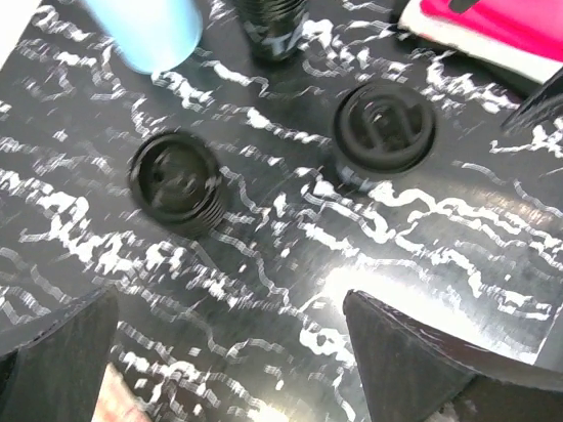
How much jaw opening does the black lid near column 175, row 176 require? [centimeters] I'd say 10.4 centimeters.
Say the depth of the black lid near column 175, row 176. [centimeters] I'd say 38.9 centimeters.
